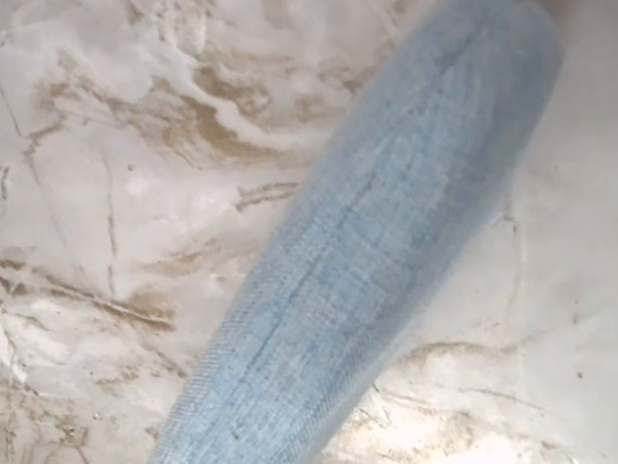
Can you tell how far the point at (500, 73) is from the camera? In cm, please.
Around 10.0 centimetres.
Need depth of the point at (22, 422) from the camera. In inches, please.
Around 9.9 inches.
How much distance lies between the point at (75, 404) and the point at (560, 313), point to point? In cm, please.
Around 17.5 centimetres.
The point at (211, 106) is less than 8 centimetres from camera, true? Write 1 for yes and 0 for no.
0
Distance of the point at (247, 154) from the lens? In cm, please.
Around 17.9 centimetres.
